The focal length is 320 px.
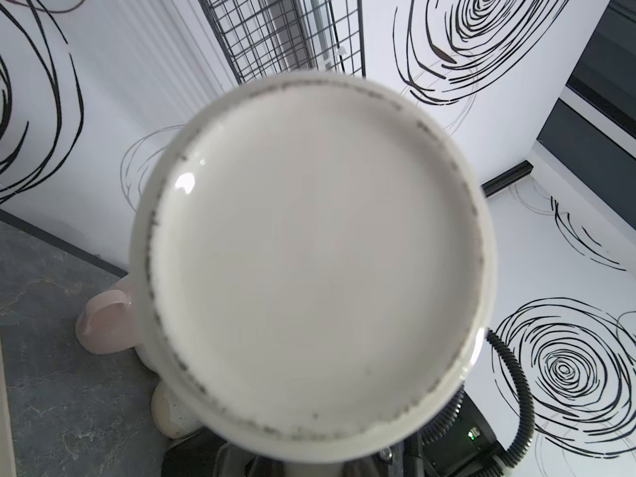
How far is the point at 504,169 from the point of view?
90.8 centimetres

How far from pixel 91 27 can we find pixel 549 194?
103.7 centimetres

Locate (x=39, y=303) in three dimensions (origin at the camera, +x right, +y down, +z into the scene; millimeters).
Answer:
(-310, 68, 345)

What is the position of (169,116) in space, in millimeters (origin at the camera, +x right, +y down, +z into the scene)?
(-191, -145, 410)

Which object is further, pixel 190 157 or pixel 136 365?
pixel 136 365

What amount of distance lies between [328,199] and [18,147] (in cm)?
45.5

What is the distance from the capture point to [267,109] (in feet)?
0.212

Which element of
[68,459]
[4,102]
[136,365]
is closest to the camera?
[68,459]

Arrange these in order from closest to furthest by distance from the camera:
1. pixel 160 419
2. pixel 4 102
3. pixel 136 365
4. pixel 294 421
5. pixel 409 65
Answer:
pixel 294 421 → pixel 4 102 → pixel 160 419 → pixel 136 365 → pixel 409 65

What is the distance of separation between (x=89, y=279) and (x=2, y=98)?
218 mm

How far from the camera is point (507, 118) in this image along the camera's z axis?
71.1 centimetres

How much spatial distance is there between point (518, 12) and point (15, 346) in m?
0.765

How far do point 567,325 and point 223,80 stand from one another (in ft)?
2.840

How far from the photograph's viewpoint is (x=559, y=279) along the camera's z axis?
0.787 metres

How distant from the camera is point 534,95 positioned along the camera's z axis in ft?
2.257

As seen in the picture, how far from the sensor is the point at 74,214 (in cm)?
43.9

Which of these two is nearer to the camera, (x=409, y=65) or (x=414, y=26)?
(x=414, y=26)

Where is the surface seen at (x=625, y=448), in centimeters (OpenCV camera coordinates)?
(61.8, 39.5, 62.4)

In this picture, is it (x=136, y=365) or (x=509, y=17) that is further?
(x=509, y=17)

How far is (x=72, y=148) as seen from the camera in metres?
0.383

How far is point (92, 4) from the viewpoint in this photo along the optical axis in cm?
30.5

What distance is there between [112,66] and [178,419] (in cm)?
40.4

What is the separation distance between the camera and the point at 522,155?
88.9 centimetres
